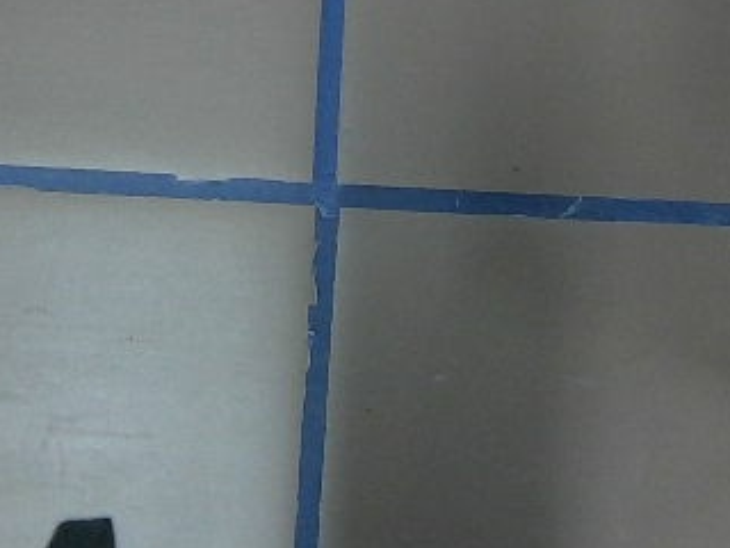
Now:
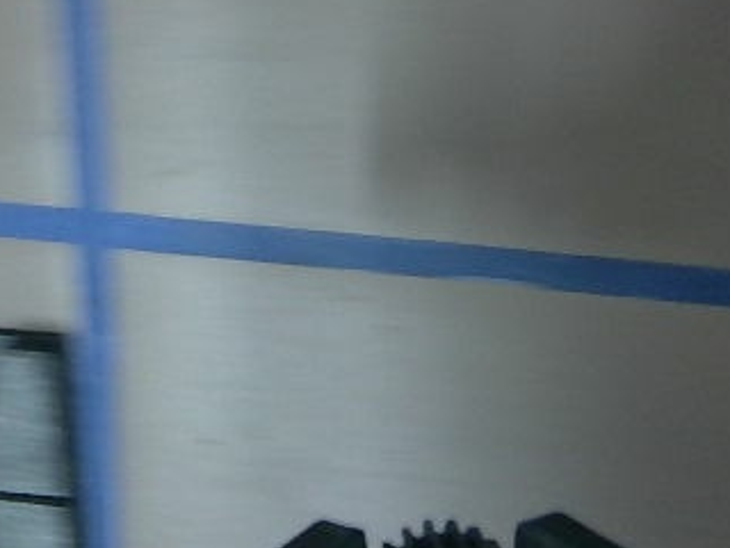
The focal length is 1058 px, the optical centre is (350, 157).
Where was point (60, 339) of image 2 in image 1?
out of view
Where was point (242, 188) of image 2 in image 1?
out of view
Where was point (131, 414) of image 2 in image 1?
out of view
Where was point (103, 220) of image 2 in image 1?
out of view
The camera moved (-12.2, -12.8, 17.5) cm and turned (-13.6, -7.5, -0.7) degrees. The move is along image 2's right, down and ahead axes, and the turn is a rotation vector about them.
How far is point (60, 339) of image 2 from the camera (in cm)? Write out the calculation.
Same point in image 1: out of view, so can't triangulate
Depth by eye ≈ 29.2 cm
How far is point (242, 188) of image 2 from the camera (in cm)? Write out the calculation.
Same point in image 1: out of view, so can't triangulate
Depth by eye ≈ 28.0 cm
